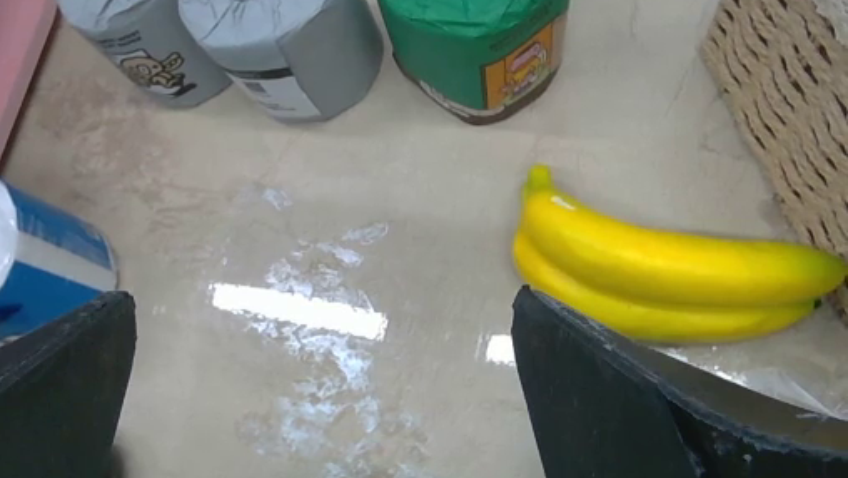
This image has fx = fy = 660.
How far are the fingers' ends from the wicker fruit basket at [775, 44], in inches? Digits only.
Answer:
11.9
